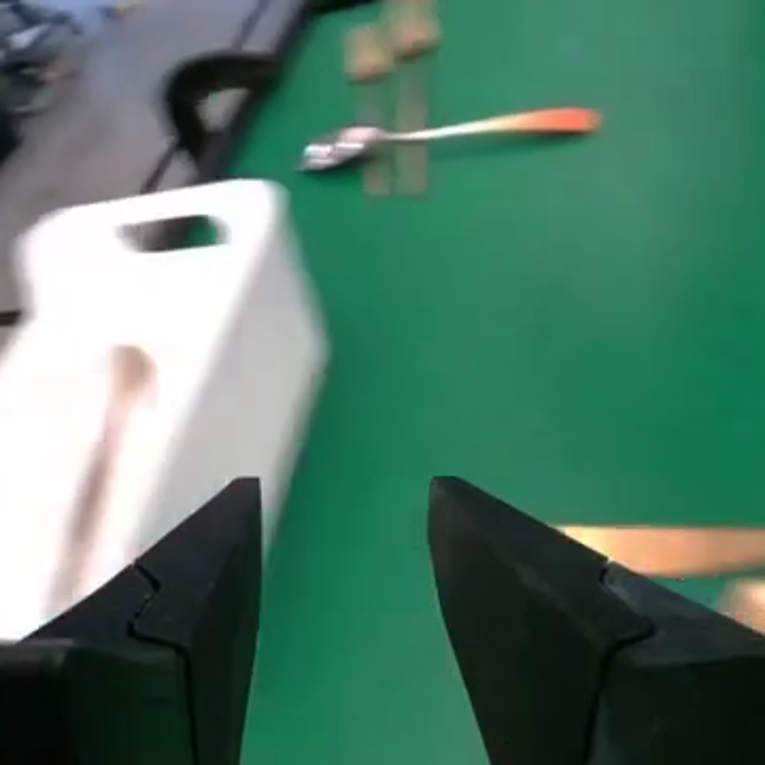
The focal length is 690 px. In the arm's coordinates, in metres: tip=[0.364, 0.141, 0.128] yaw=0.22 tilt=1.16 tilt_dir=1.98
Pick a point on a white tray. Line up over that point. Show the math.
White tray: at (96, 415)
Spot straight below the gripper: (499, 751)
Error right in the picture: about -0.159 m
Error up in the picture: about 0.167 m
Picture right, in the arm's axes = (cos(yaw), sin(yaw)) = (cos(0.22), sin(0.22)) = (0.976, 0.218)
Picture up, in the arm's axes = (-sin(yaw), cos(yaw)) = (-0.218, 0.976)
Move = error right * picture right + error up * picture up = -0.159 * (0.976, 0.218) + 0.167 * (-0.218, 0.976) = (-0.192, 0.128) m
New position = tip + move = (0.364, 0.141) + (-0.192, 0.128) = (0.172, 0.269) m
Length of the move = sqrt((-0.192)^2 + 0.128^2) = 0.231 m
Already lined up (within 0.02 m)? 0.231 >= 0.02, so no
